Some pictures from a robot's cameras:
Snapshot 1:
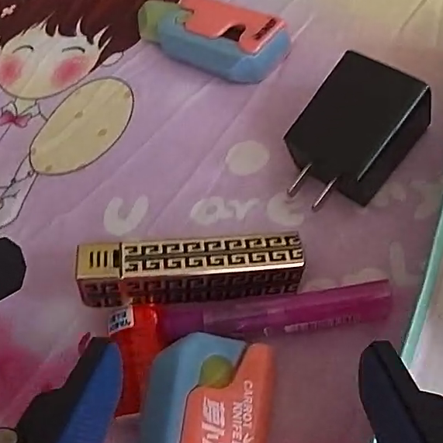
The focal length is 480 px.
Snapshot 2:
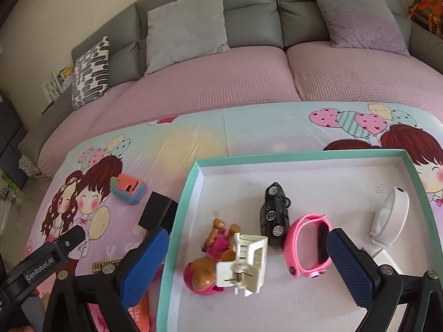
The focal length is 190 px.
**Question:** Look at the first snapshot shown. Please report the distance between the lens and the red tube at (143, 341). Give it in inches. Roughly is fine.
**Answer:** It's about 6 inches away.

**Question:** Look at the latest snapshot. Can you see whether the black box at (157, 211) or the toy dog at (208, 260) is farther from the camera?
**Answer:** The black box sits farther back.

